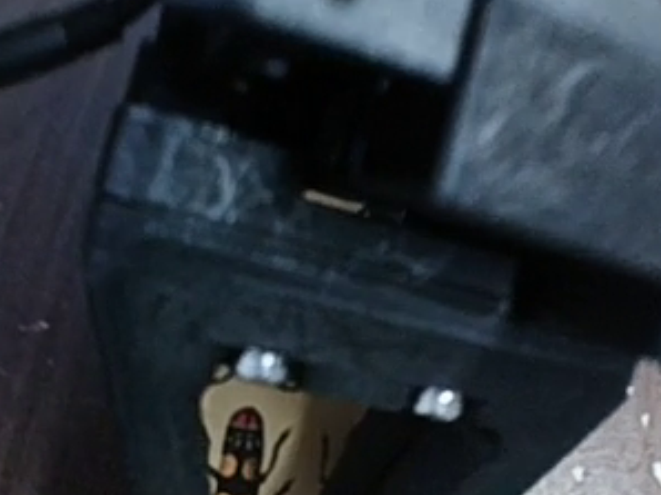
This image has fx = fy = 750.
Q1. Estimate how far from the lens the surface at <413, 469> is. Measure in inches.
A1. 3.7

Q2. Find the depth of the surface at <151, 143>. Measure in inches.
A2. 2.5

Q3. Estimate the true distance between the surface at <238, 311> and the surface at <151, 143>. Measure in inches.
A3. 0.7

